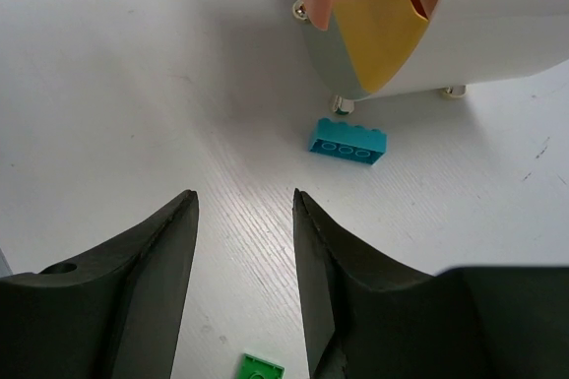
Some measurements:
If the green lego at (257, 373) drifted to the right in the image, would it gain clearance from the teal lego at (360, 144)?
Answer:
no
Suppose the image were accidentally flipped horizontally. Would the green lego at (257, 373) then show up to the right or left of the teal lego at (360, 144)?
Answer:
right
